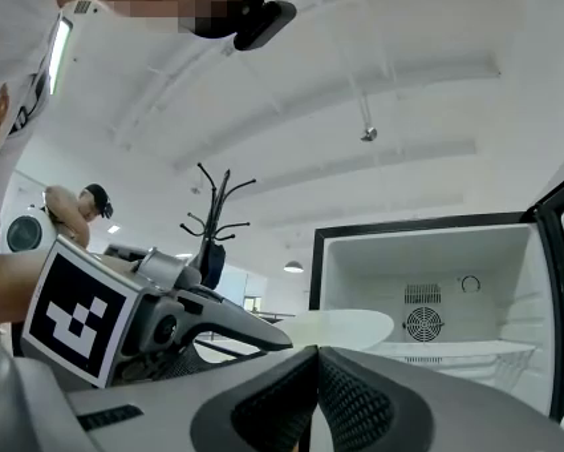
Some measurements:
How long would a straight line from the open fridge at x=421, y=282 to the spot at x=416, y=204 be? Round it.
The distance of the open fridge at x=421, y=282 from the spot at x=416, y=204 is about 17 ft.
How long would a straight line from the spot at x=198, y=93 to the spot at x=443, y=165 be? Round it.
The distance of the spot at x=198, y=93 from the spot at x=443, y=165 is about 16 ft.
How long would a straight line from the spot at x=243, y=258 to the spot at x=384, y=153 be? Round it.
The distance of the spot at x=243, y=258 from the spot at x=384, y=153 is about 17 ft.
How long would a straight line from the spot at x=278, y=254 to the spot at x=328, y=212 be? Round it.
The distance of the spot at x=278, y=254 from the spot at x=328, y=212 is about 9 ft.
